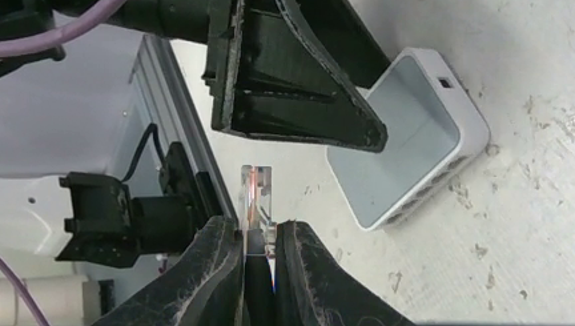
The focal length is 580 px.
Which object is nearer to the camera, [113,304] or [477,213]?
[477,213]

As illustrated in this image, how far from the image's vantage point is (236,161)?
56.9 centimetres

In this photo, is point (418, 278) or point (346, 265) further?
point (346, 265)

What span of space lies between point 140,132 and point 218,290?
28.92 inches

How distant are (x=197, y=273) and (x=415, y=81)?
0.843ft

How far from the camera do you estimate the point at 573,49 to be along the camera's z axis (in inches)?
10.94

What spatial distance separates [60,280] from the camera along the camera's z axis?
0.948 metres

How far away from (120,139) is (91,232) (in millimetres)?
365

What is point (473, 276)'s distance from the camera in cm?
32.6

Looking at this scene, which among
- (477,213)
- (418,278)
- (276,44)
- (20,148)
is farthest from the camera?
(20,148)

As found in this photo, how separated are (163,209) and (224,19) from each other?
0.374 metres

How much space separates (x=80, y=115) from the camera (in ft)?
2.793

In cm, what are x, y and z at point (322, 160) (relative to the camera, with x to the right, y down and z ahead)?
(2.7, -0.2, 44.7)

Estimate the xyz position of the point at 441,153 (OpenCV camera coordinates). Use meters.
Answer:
(0.083, -0.005, 0.317)

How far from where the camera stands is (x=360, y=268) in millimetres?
408

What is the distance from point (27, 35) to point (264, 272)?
247mm

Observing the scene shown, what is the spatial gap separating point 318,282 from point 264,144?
0.427 meters

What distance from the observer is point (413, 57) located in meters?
0.335

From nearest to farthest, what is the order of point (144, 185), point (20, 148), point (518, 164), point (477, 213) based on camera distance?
1. point (518, 164)
2. point (477, 213)
3. point (144, 185)
4. point (20, 148)

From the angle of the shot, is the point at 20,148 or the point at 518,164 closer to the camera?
the point at 518,164

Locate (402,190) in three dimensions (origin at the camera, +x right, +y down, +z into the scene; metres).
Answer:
(0.067, 0.016, 0.342)

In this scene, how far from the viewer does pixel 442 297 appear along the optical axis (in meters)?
0.344

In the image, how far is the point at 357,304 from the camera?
0.288ft
